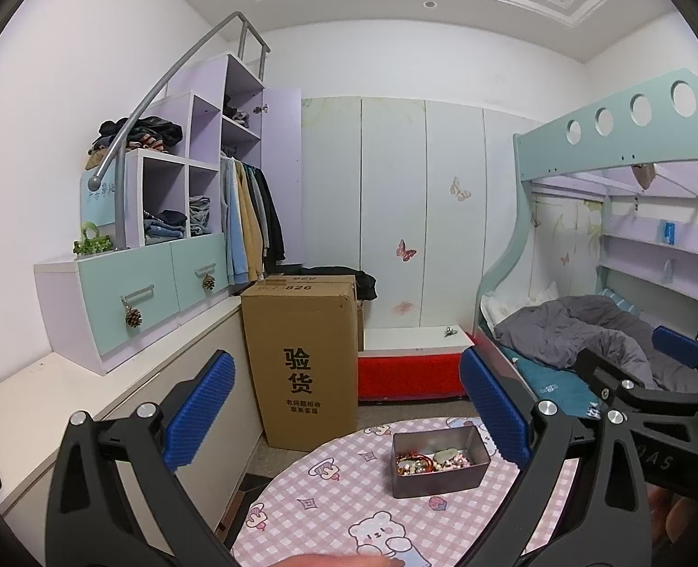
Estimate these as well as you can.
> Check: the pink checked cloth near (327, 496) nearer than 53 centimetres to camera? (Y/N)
Y
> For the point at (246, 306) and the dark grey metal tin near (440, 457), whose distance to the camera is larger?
the point at (246, 306)
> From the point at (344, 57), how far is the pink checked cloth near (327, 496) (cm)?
208.7 centimetres
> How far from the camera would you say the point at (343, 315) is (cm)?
103.1 centimetres
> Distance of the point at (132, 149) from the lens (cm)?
60.2 centimetres
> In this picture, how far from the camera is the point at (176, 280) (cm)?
81.2 centimetres
